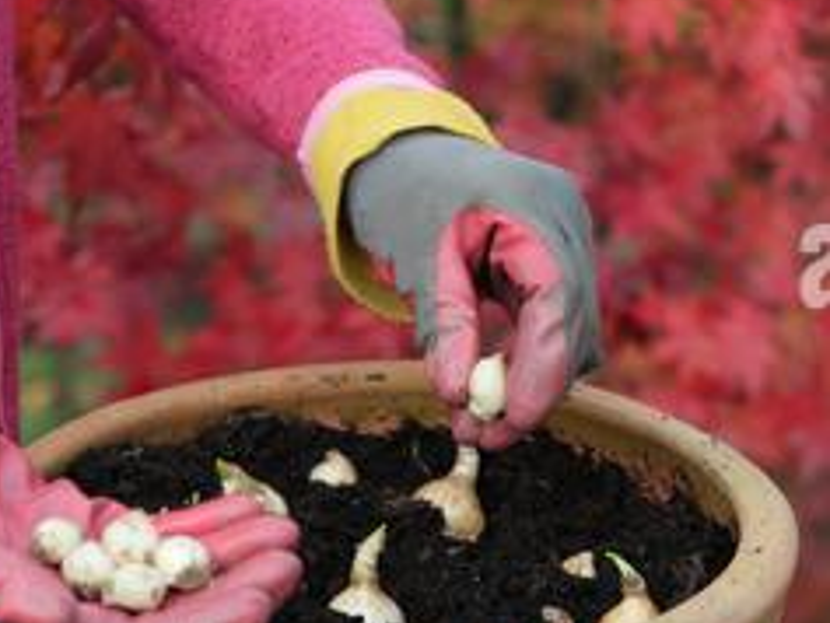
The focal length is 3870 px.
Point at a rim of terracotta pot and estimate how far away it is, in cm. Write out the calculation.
Pixel: (572, 418)
Edges: (40, 439), (782, 593)
Apparent span = sqrt((782 - 40)**2 + (593 - 439)**2) = 758 px
Physical span ~ 34.5 cm
Depth = focal length * physical span / apparent span = 3870 * 34.5 / 758 = 176.1 cm
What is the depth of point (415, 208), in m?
1.76
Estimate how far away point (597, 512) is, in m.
1.80
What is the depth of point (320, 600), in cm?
170.9
